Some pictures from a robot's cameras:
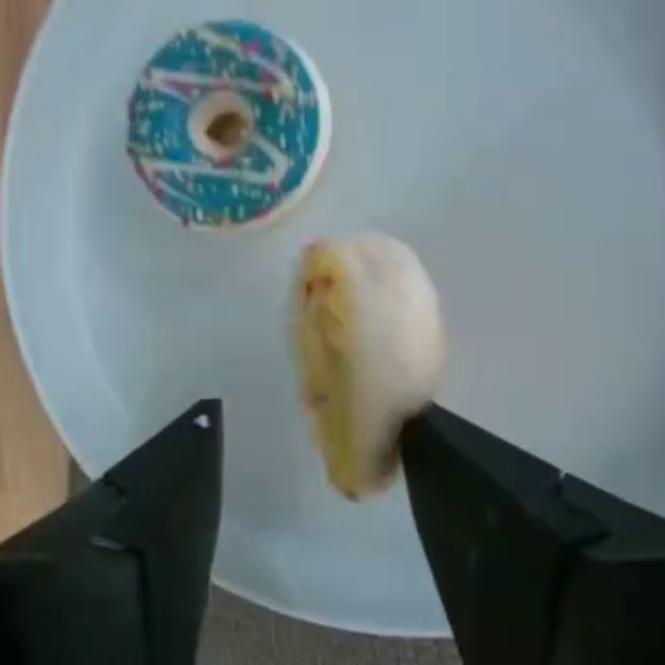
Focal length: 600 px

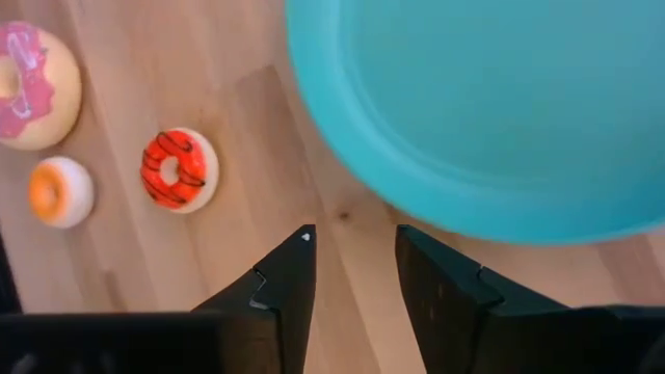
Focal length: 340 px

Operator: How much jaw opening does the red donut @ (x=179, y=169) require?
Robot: 4.7 cm
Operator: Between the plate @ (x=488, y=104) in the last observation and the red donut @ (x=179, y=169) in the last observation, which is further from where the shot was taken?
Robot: the red donut
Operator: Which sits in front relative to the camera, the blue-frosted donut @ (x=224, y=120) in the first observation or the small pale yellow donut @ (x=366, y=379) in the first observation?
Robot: the small pale yellow donut
